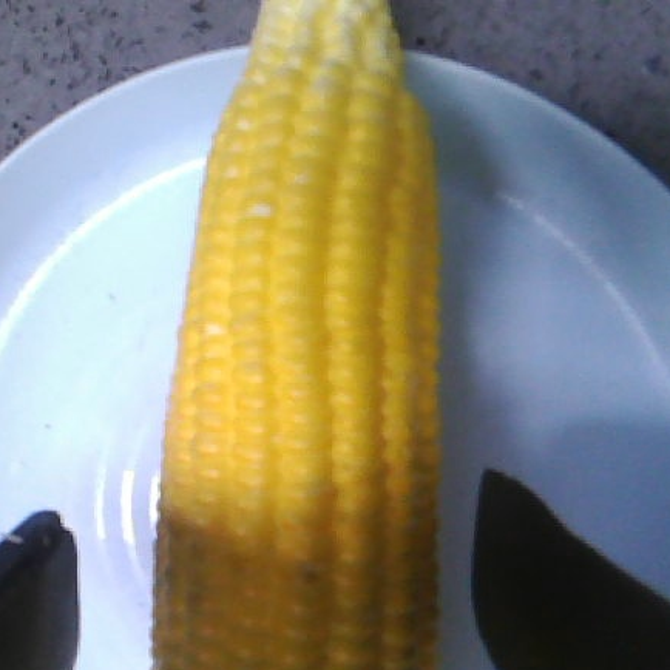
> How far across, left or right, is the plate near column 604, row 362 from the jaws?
right: 59 millimetres
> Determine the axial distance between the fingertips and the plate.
33 millimetres
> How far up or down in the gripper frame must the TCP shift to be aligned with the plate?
up: 20 millimetres
